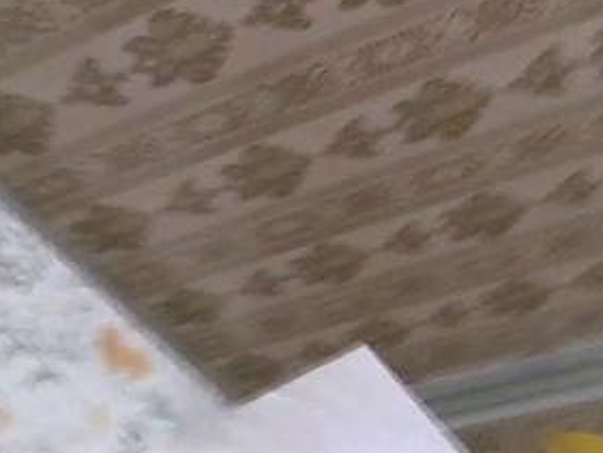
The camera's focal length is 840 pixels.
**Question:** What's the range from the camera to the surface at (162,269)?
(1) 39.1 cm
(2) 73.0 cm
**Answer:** 2

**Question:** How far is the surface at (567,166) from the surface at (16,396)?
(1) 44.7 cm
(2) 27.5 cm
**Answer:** 1

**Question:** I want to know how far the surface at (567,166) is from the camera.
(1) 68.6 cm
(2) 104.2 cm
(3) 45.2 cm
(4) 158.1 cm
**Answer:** 1

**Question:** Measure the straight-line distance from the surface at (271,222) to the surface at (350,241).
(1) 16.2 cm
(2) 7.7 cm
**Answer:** 2

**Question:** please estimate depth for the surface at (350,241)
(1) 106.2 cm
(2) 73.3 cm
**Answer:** 2

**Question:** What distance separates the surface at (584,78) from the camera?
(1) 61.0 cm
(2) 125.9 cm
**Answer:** 1

